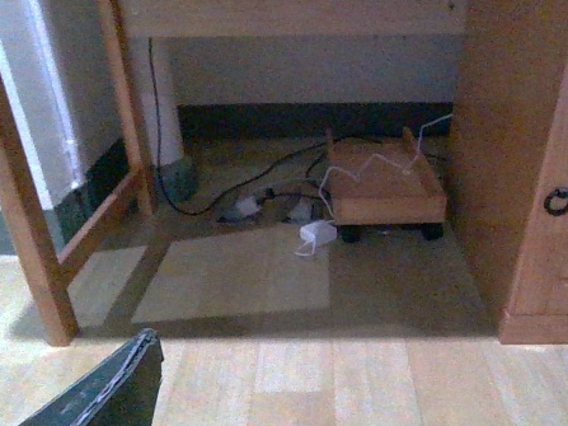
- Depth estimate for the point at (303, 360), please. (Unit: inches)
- Somewhere near 33.1 inches.
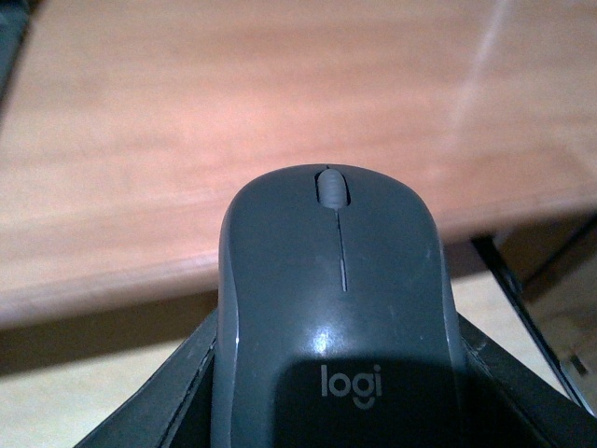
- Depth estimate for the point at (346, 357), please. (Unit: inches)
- Somewhere near 2.8 inches.
